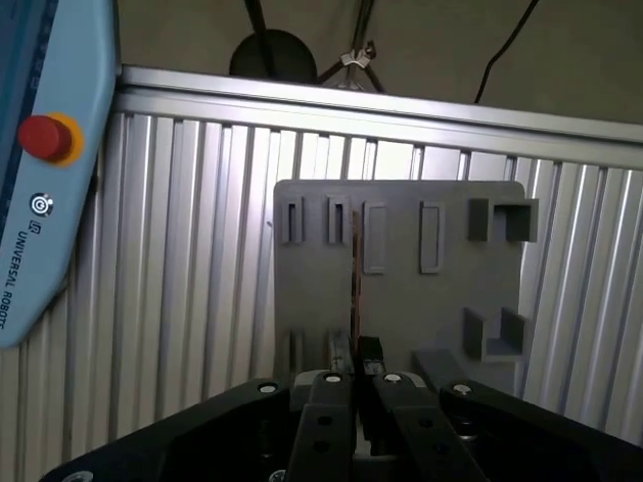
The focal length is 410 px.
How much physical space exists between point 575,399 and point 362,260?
0.765 ft

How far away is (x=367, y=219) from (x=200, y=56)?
95.1 centimetres

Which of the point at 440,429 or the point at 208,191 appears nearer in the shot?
the point at 440,429

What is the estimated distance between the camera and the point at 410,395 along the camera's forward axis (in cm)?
10.5

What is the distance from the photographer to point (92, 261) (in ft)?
1.108

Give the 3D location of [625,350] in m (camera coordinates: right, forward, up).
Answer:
(0.268, 0.351, -0.097)

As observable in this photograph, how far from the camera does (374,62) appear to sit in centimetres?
106.8

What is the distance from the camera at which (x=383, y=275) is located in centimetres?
33.5

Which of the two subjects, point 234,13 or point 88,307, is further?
point 234,13

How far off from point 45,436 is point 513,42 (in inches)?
49.48

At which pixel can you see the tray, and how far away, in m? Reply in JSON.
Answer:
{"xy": [404, 301], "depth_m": 0.337}

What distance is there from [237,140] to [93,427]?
0.922 ft

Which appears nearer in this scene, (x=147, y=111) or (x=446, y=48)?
(x=147, y=111)

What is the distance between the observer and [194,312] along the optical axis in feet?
1.127

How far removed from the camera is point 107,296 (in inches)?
13.39

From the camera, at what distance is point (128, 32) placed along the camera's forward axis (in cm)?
106.4

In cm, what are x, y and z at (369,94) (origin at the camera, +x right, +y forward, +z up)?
(3.9, 32.9, 11.9)

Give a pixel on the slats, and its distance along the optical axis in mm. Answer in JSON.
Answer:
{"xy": [198, 251], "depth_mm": 339}

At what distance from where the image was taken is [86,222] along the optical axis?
0.335 m
